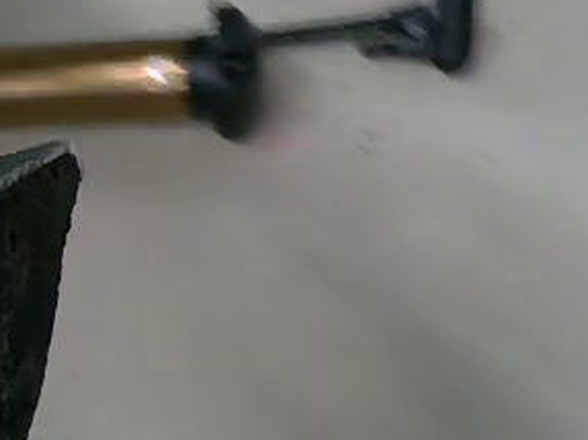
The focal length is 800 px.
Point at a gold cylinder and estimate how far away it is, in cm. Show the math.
Location: (121, 80)
Endpoints: (0, 49), (3, 125)
Size in the image = sqrt((3 - 0)**2 + (125 - 49)**2) = 76 px
Physical size ~ 2.7 cm
Distance = focal length * physical size / size in the image = 800 * 2.7 / 76 = 28.4 cm
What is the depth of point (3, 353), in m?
0.076
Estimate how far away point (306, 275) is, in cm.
23.2
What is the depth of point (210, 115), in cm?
26.8
